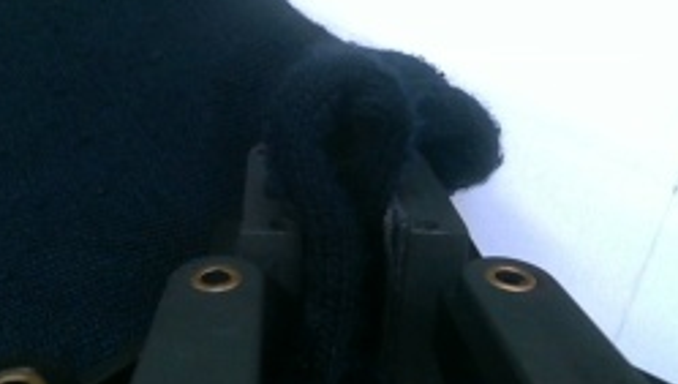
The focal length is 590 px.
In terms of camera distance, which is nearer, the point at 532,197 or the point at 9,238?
the point at 9,238

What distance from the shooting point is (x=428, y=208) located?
8.9cm

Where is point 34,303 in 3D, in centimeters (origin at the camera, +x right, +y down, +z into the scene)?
(-5.9, 2.2, 11.1)

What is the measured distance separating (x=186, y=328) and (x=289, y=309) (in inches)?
0.85

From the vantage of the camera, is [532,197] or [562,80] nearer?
[532,197]

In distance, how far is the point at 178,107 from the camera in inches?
5.80

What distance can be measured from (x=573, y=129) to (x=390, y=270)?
0.095m

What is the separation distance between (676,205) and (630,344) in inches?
1.61

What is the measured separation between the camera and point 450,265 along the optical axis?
0.082 meters

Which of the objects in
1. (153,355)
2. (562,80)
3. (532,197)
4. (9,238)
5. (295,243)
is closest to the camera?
(153,355)

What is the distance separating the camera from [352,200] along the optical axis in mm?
91

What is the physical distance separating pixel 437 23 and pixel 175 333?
141 mm

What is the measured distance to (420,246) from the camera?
8.2cm

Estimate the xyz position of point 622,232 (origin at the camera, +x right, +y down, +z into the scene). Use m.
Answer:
(0.064, 0.009, 0.142)

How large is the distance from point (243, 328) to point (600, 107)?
0.133 m

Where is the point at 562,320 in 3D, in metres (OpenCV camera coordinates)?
(0.024, 0.014, 0.068)

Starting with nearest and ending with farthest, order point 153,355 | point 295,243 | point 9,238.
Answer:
point 153,355 → point 295,243 → point 9,238

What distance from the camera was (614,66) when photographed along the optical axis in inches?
6.87

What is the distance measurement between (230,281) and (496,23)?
5.44 inches

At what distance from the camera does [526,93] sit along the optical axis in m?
0.165

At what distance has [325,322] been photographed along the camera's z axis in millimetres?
81

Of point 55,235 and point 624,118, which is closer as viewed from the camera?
point 55,235

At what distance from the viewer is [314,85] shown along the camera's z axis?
95 mm
